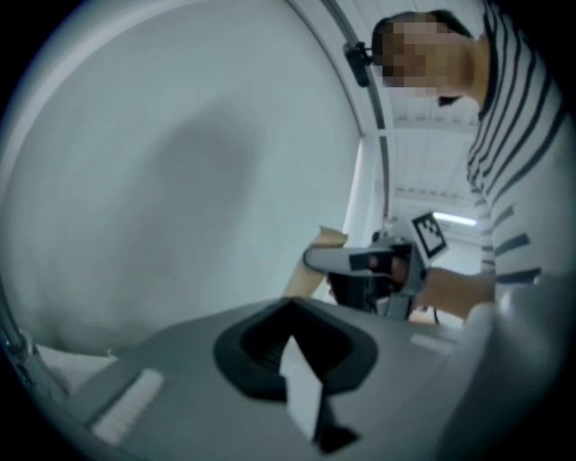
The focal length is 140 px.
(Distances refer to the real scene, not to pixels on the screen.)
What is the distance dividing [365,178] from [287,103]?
1065mm

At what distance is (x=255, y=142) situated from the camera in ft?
1.123

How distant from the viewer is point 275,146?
40.3 cm

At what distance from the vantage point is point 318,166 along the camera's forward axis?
0.630 metres

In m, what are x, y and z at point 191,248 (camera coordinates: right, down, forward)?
(-0.214, 0.039, 0.259)

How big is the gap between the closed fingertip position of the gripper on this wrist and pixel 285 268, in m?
0.445

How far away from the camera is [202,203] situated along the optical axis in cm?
26.5

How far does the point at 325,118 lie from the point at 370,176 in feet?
2.581

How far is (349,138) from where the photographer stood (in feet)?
3.266

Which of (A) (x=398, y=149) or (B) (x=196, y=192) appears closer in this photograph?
(B) (x=196, y=192)

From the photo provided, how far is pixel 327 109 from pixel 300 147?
45.6cm

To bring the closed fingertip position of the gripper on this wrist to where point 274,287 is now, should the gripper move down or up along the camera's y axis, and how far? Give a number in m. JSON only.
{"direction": "down", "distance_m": 0.170}

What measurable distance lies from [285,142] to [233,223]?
339 millimetres

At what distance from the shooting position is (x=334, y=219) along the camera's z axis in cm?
89.8

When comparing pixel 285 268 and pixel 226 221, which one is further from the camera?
pixel 285 268

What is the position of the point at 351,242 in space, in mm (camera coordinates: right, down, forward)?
(525, 103, 1088)

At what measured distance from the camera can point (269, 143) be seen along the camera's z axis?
0.381 metres

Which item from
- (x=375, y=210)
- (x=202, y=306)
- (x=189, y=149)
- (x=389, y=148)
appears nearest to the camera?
(x=189, y=149)

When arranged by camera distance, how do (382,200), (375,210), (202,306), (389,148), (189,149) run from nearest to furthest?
(189,149) → (202,306) → (389,148) → (375,210) → (382,200)

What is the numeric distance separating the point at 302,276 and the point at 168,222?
270mm

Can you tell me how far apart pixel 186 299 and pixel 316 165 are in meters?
0.706

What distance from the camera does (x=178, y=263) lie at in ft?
0.784

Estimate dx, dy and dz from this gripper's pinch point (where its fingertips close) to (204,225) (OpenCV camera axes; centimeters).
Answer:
(-19.8, -6.5, 16.8)

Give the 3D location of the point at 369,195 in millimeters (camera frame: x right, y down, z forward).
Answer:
(733, -318, 1119)

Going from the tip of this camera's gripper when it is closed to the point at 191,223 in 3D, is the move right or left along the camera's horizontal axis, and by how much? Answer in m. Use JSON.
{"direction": "left", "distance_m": 0.217}

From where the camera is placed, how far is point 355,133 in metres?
1.117
